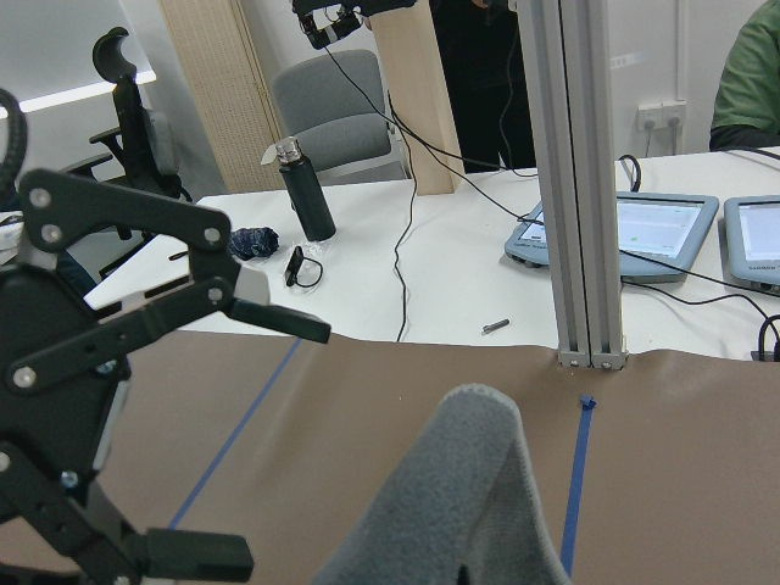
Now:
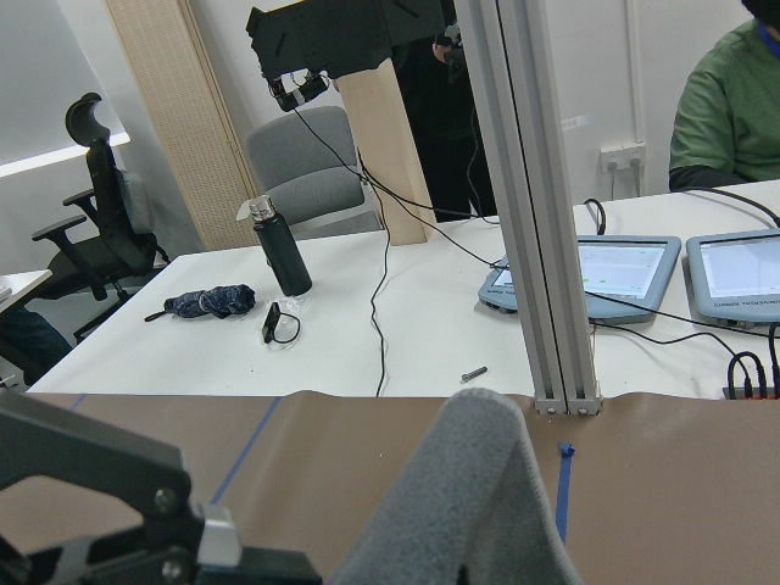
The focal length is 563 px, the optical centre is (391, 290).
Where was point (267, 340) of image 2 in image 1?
[289, 284]
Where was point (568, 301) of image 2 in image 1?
[602, 257]
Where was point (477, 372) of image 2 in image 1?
[498, 324]
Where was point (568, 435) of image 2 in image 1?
[590, 388]
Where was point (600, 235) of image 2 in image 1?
[634, 192]
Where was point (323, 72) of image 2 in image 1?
[357, 8]
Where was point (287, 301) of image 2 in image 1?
[310, 246]
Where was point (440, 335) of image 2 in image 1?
[463, 286]
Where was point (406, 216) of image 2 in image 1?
[435, 165]
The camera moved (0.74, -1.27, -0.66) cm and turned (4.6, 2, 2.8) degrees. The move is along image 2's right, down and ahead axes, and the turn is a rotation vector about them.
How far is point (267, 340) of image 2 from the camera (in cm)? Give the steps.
Same point in image 1: (289, 284)
Lens distortion: small
Corrected for the turn = (289, 284) rotated by (-4.6, -2, -2.8) degrees = (269, 335)
Parallax in y = 335 - 340 = -5 px, too small to triangulate
Depth by eye ≈ 113.4 cm
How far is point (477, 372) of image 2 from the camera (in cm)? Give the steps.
Same point in image 1: (498, 324)
Lens distortion: small
Corrected for the turn = (498, 324) rotated by (-4.6, -2, -2.8) degrees = (481, 365)
Parallax in y = 365 - 372 = -7 px, too small to triangulate
Depth by eye ≈ 88.1 cm
